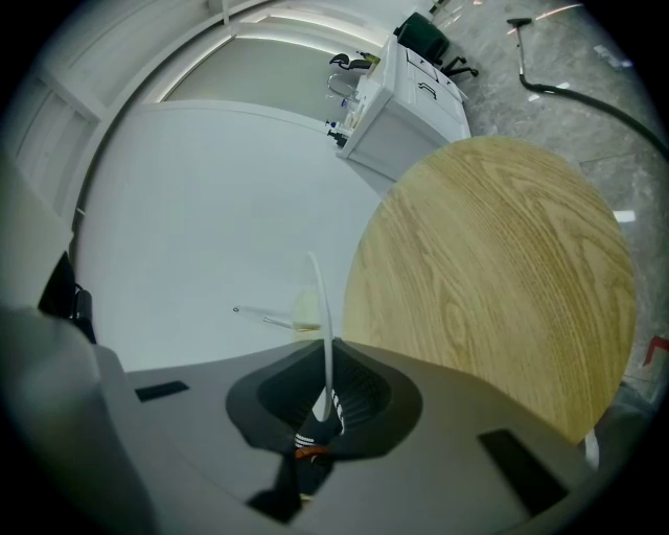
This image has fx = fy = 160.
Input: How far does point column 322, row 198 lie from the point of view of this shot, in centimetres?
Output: 81.6 cm.
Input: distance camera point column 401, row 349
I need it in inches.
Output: That's 9.6 in.
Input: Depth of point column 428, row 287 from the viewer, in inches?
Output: Close to 8.8 in.
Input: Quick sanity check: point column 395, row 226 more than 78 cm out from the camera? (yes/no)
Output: No
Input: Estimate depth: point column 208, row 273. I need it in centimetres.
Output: Its depth is about 67.7 cm.
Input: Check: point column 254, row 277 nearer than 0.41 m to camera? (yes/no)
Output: No
